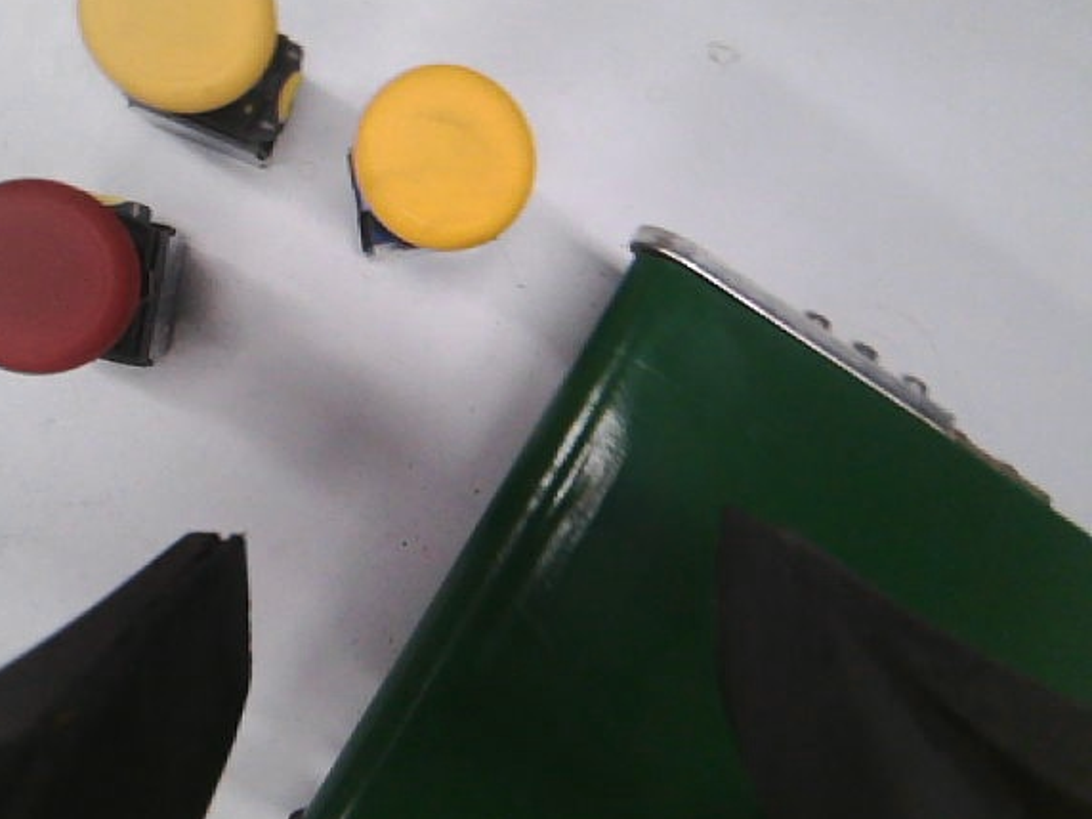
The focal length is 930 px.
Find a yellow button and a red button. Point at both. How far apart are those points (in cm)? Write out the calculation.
Yellow button: pixel (445, 149), depth: about 19.5 cm
Red button: pixel (33, 262), depth: about 18.1 cm
Gap in the image plane: about 8.3 cm
Depth gap = 19.5 - 18.1 = 1.4 cm
Straight-line distance = sqrt(gap in the image plane^2 + depth gap^2) = sqrt(8.3^2 + 1.4^2) = 8.4 cm
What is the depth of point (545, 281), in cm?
27.2
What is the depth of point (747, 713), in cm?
11.1
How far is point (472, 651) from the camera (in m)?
0.203
